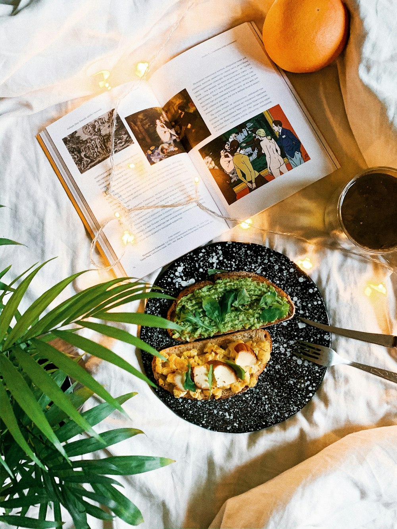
- How long would the toast with guacamole seen at (x=228, y=306) be if I held it up to a ruler?
- Roughly 6.0 inches.
- How long is the book page seen at (x=241, y=122) in reality?
- Roughly 8.8 inches.
- How far is the black speckled plate seen at (x=282, y=365) located from the book page seen at (x=241, y=122)?
- Roughly 12.3 inches.
